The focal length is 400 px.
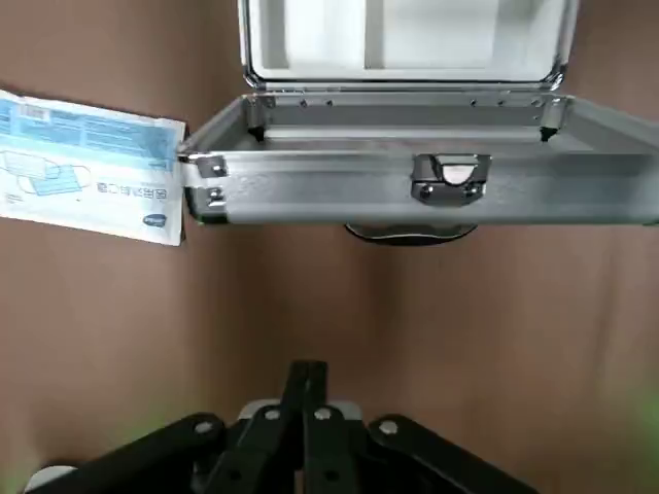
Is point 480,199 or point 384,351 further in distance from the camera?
point 384,351

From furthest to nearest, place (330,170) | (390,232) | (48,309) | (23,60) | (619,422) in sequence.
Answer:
(619,422)
(48,309)
(23,60)
(390,232)
(330,170)

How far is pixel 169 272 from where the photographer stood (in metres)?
0.501

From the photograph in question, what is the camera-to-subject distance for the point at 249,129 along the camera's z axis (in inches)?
12.38

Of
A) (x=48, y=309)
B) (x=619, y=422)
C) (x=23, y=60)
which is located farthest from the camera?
(x=619, y=422)

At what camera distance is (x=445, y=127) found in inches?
12.31

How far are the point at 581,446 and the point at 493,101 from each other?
55.0 cm

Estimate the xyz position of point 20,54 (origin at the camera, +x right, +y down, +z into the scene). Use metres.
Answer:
(-0.326, -0.208, 0.416)

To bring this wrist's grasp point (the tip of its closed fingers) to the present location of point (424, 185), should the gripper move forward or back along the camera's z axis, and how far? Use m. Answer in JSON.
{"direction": "forward", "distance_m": 0.023}

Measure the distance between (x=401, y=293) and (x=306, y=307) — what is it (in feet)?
0.399

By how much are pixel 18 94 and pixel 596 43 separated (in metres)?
0.608

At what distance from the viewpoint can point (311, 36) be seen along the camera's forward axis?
13.22 inches

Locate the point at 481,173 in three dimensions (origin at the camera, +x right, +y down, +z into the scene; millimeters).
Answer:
(66, -35, 176)

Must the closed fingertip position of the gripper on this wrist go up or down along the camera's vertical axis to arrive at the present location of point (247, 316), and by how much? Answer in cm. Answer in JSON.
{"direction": "down", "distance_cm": 3.3}

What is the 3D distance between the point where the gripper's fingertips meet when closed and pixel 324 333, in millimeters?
376

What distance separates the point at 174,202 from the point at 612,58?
1.615 feet

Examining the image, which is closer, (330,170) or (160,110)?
(330,170)

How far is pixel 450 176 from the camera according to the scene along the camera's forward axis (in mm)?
176

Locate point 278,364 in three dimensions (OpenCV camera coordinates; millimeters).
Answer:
(-72, 154, 547)

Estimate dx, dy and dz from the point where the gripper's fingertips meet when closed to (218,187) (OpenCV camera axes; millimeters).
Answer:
(-43, -80, 27)

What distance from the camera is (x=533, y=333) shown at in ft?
1.706

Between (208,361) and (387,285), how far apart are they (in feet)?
0.877

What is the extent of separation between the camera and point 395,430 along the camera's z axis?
0.100m

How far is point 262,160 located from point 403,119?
172mm

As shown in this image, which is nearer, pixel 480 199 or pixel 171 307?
pixel 480 199

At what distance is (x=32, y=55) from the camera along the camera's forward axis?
416 mm

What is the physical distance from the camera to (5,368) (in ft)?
1.842
